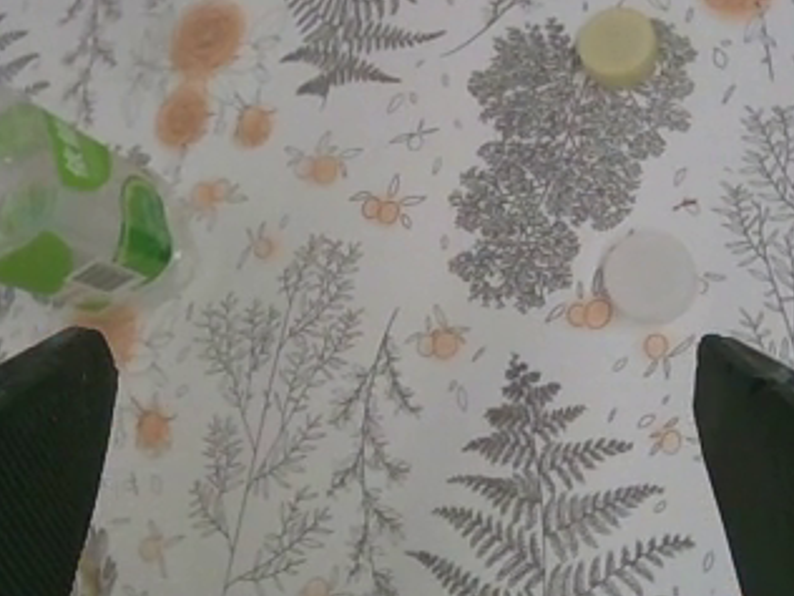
To crop this photo so the yellow cap @ (619, 36) stays in but the green bottle @ (6, 194) is cut off, which side should I trim from, right or left?
left

Plotting raw top-origin pixel (x, y) centers on a standard y-up chart, which point sits nearer the chart's bottom, the green bottle @ (6, 194) or the yellow cap @ (619, 36)?
the yellow cap

Of the two upright gridlines in a rule-of-thirds overlay, which one, right or left, is closer to the yellow cap @ (619, 36)?
right

Viewed upside down, would the yellow cap @ (619, 36) look higher in the photo than the green bottle @ (6, 194)?
no

